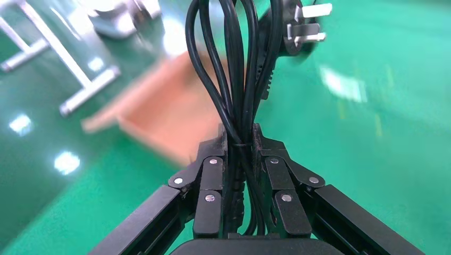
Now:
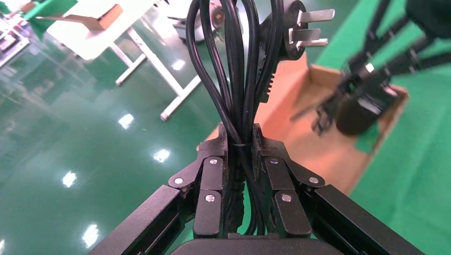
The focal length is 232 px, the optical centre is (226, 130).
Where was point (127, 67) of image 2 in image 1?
[20, 50]
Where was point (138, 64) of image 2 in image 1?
[38, 50]
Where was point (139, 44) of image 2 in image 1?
[33, 21]
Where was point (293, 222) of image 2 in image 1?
on the gripper
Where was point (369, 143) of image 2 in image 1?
hidden
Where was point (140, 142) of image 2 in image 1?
[30, 139]
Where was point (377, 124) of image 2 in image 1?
hidden
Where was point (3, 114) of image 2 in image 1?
out of view
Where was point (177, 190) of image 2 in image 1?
on the gripper
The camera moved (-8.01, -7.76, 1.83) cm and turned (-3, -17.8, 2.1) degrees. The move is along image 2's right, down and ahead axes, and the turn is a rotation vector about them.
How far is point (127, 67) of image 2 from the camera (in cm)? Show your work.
Same point in image 1: (20, 50)
Lens distortion: small
With the camera's turn undone = (20, 50) rotated by (3, 17.8, -2.1) degrees = (119, 58)
Disparity in y = 58 - 67 = -9 px, too small to triangulate
Depth ≈ 219.5 cm
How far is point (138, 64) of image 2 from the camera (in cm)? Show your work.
Same point in image 1: (38, 50)
Lens distortion: small
With the camera's turn undone = (38, 50) rotated by (3, 17.8, -2.1) degrees = (132, 56)
Disparity in y = 56 - 64 = -8 px, too small to triangulate
Depth ≈ 214.6 cm
